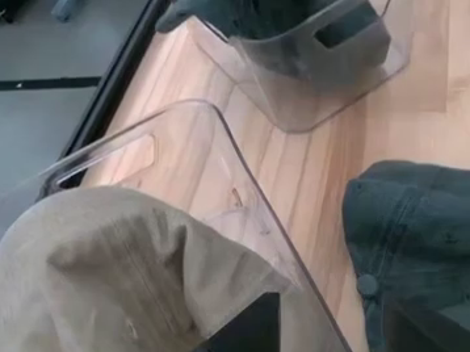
1. Lateral offset direction of the tan hat at (95, 296) relative to the TCP: left or right?
Left, as far as I can tell.
2. How far must you still advance to be level with the tan hat at (95, 296) in inches?
2.5 inches along the approach axis.
